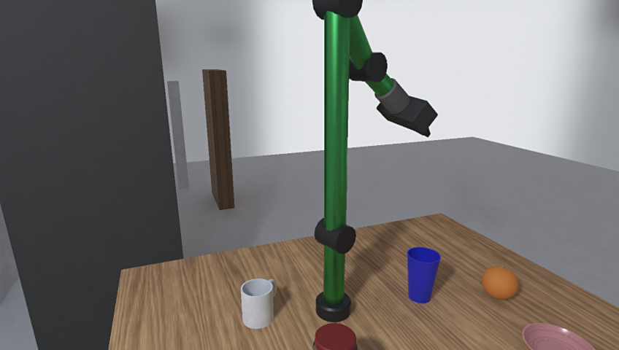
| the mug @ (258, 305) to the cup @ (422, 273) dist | 37.3cm. |
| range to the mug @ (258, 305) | 77.1cm. |
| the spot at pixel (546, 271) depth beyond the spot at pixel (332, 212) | 26.1cm. |
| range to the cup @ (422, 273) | 84.0cm. |
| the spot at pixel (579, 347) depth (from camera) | 72.3cm. |
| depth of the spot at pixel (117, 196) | 119.7cm. |
